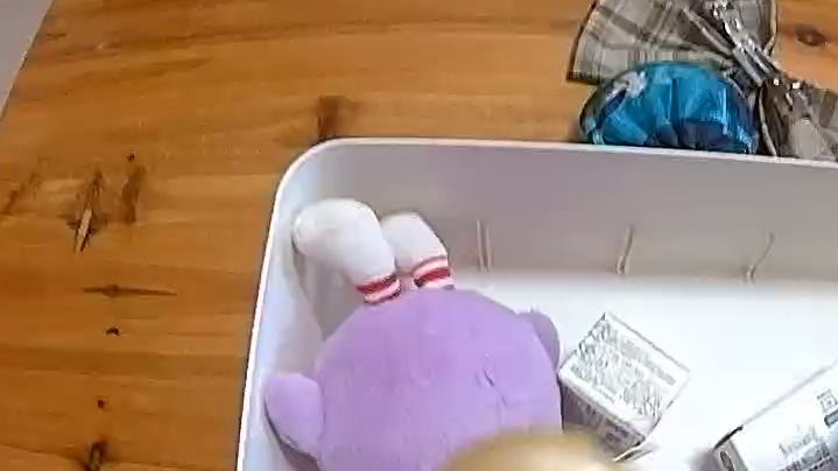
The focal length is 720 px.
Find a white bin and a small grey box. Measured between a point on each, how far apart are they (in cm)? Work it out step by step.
White bin: at (649, 175), depth ≈ 23.6 cm
Small grey box: at (622, 379), depth ≈ 24.7 cm
Offset in the image plane ≈ 7.0 cm
Depth offset = 24.7 - 23.6 = 1.1 cm
Total distance = sqrt(offset in the image plane^2 + depth offset^2) = sqrt(7.0^2 + 1.1^2) = 7.1 cm
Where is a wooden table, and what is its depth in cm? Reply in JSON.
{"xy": [253, 29], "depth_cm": 33.0}
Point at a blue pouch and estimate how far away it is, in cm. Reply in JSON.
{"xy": [667, 111], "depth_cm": 28.0}
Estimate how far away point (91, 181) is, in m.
0.302
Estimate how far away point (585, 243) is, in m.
0.270
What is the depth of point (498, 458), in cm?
11.3
